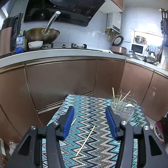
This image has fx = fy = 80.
- How far is the zigzag cloth @ <101, 146> away from pixel <43, 93>?
[a] 440.8 cm [b] 205.4 cm [c] 95.7 cm [d] 44.6 cm
- d
- How far from the camera would you say the zigzag cloth @ <101, 146> is?
[a] 25.6 cm [b] 48.2 cm
- a
- Which is farther away in this picture, pixel <103, 117> or pixel <125, 133>?
[a] pixel <125, 133> [b] pixel <103, 117>
- b
- How far does pixel <39, 59> lie from the point of view of this shot?
[a] 71.6 cm [b] 37.3 cm
- b
